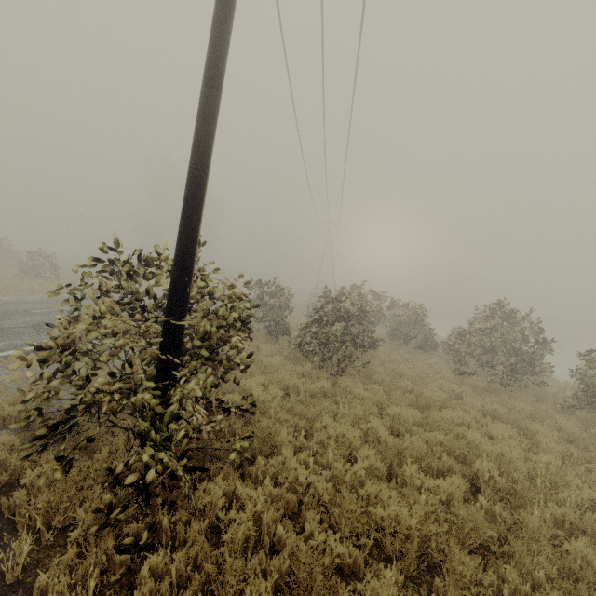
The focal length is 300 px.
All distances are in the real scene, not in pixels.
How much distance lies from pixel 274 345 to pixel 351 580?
10239 mm

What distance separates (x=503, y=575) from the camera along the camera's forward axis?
12.3 feet

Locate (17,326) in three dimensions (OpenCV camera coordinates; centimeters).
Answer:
(-943, 95, 1001)

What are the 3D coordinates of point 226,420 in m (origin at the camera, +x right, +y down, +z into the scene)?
(-1.55, 2.67, 6.50)

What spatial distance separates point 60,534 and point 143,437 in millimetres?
1826

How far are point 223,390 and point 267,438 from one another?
93.7 inches

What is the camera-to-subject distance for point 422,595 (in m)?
3.57

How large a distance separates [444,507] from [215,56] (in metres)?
7.19

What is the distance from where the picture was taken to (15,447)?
4.52 m

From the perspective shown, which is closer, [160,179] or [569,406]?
[569,406]

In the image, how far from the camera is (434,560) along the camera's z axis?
152 inches

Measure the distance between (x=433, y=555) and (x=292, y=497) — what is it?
75.1 inches

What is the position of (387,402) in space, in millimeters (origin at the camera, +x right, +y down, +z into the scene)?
(2653, 3093, 8797)

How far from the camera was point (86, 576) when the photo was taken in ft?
10.2

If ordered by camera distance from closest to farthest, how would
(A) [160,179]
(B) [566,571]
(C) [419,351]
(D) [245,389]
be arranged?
1. (B) [566,571]
2. (D) [245,389]
3. (C) [419,351]
4. (A) [160,179]

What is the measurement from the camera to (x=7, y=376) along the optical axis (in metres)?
6.96

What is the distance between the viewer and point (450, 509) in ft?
15.0

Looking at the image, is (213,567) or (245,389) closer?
(213,567)

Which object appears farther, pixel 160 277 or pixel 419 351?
pixel 419 351

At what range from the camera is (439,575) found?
3.87 meters

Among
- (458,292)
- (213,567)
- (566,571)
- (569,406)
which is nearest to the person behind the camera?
(213,567)

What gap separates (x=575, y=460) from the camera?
6695 millimetres
